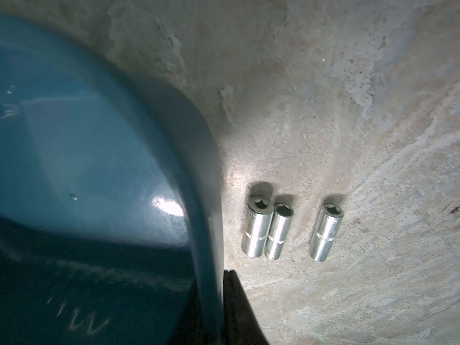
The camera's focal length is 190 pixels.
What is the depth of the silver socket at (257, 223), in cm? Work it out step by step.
Physical size ≈ 5.2 cm
Edges: (253, 257), (262, 196)
Size in pixels = sqrt((262 - 253)^2 + (257 - 196)^2) = 62 px
Distance from the camera = focal length * physical size / size in pixels = 190 * 5.2 / 62 = 15.9 cm
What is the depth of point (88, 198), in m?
0.148
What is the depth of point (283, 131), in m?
0.127
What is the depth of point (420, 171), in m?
0.136
